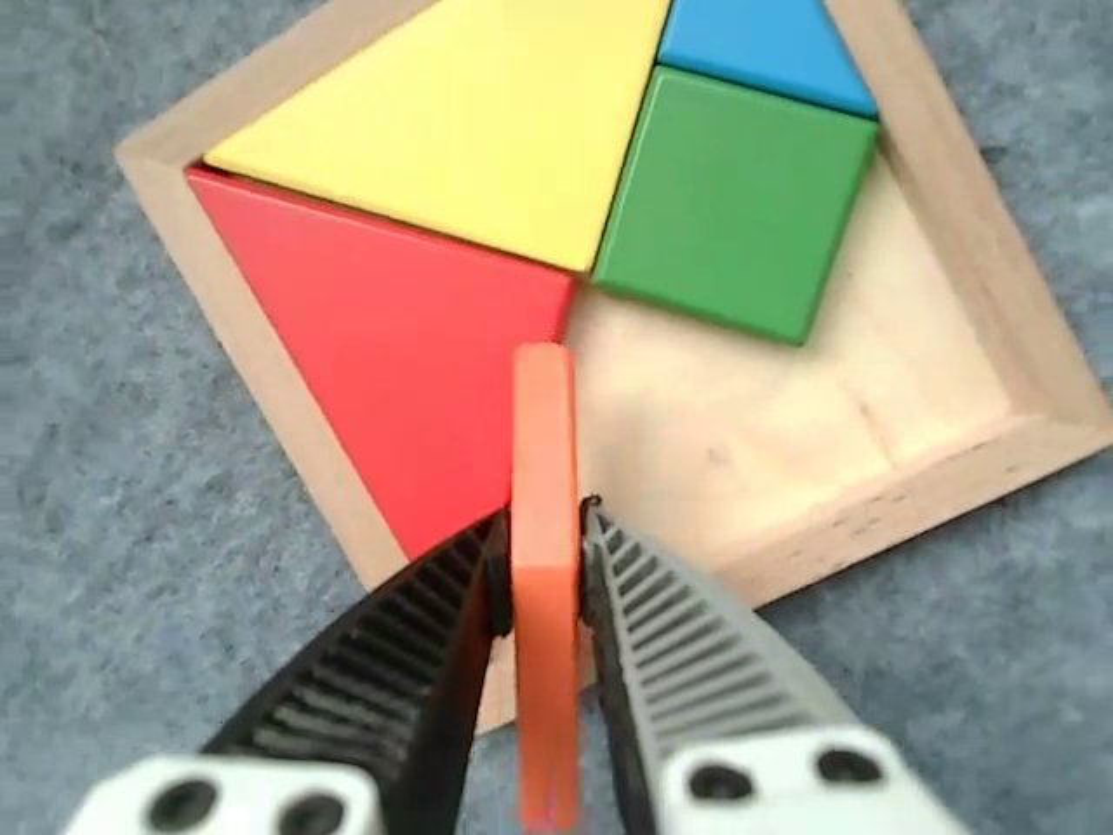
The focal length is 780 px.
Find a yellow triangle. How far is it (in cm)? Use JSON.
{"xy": [470, 122], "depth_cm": 12.5}
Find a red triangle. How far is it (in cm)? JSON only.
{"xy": [409, 357], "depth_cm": 13.1}
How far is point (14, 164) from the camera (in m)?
0.146
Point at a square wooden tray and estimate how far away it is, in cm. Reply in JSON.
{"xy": [792, 427], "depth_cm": 13.3}
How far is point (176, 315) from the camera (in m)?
0.146
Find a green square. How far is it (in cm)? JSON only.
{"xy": [739, 200], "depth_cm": 12.1}
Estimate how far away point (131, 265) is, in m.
0.146
